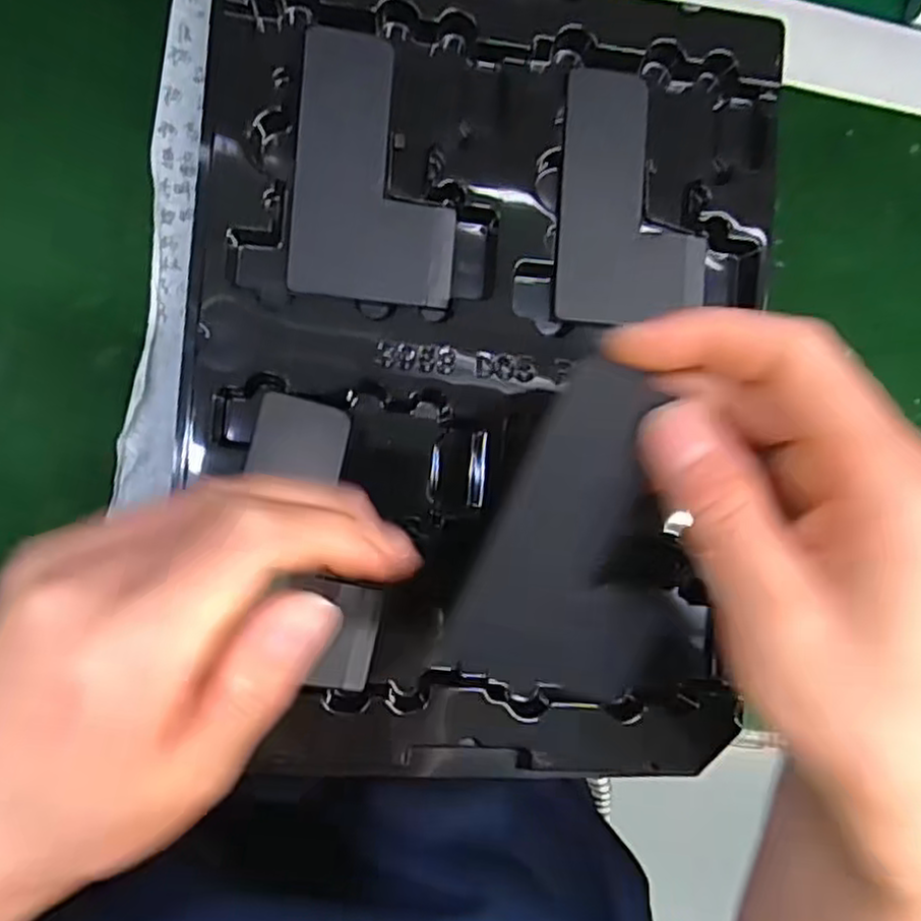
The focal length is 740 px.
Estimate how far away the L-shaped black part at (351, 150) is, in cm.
26.6
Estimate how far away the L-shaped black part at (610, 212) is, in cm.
28.0
